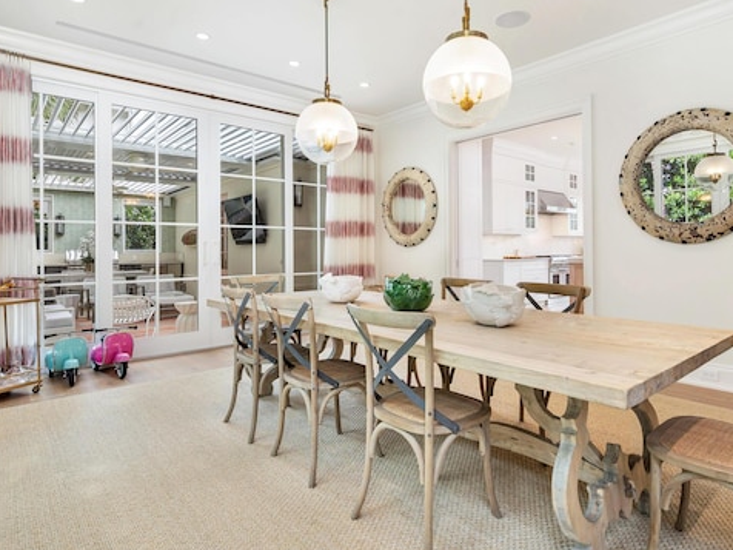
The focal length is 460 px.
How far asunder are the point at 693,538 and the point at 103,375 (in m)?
4.16

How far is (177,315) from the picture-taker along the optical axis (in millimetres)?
4749

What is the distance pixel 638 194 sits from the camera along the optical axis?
11.2 ft

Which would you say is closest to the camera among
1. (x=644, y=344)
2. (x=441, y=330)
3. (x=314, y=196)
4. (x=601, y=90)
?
(x=644, y=344)

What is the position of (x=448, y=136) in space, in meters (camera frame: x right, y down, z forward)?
(0.94, -1.57, 5.07)

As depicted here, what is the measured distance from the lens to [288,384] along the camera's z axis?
2404 millimetres

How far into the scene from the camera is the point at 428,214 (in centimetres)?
534

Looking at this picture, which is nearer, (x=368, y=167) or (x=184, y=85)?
(x=184, y=85)

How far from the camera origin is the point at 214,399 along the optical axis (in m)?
3.32

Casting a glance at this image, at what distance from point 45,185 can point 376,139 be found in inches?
141

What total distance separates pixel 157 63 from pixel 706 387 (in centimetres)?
532

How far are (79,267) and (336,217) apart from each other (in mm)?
2617

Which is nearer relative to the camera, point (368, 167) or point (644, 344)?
point (644, 344)

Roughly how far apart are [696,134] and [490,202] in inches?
139

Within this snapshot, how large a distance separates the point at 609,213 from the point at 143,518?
144 inches

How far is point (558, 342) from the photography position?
5.39 ft

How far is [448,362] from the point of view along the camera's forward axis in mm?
1596

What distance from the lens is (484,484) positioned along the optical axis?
6.68 ft

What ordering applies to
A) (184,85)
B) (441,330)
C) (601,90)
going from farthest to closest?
(184,85)
(601,90)
(441,330)

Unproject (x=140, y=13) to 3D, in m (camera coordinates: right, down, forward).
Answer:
(-1.62, -1.90, 3.37)

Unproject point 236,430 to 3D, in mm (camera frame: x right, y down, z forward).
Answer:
(-743, 898, 2770)

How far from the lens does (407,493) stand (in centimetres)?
200
